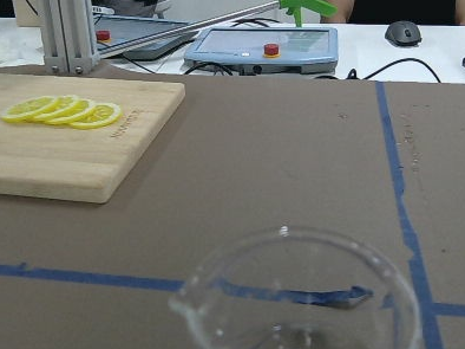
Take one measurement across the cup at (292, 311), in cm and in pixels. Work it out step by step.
Actual size ≈ 14.3 cm
Opposite edges: (177, 311), (418, 311)
Size in pixels = 418 − 177 = 241 px
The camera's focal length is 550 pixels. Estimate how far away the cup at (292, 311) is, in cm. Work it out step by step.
Distance = focal length × actual size / size in pixels = 550 × 14.3 / 241 = 32.6 cm
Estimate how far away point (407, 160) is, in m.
0.506
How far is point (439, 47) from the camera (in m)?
1.159
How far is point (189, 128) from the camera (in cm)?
57.4
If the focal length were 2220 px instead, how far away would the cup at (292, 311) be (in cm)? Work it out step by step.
Distance = focal length × actual size / size in pixels = 2220 × 14.3 / 241 = 131.7 cm
